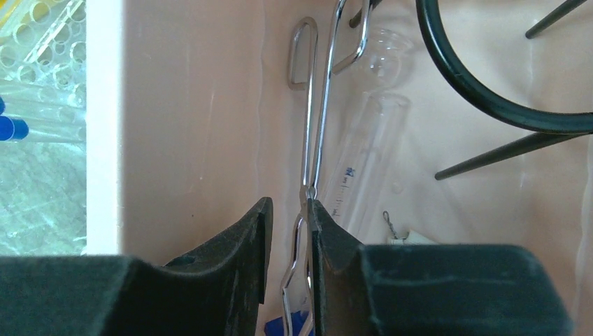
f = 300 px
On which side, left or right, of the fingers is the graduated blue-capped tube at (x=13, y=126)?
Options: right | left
left
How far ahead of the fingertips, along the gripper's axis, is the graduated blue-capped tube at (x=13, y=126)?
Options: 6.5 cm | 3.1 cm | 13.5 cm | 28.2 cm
3.1 cm
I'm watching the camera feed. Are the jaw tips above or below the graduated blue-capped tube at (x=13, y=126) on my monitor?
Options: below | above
below
